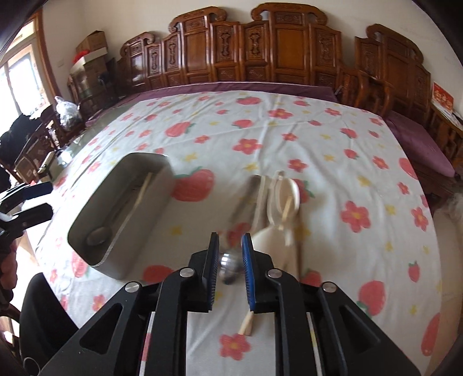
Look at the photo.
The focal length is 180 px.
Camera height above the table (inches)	8
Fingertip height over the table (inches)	3
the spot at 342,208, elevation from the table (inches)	0
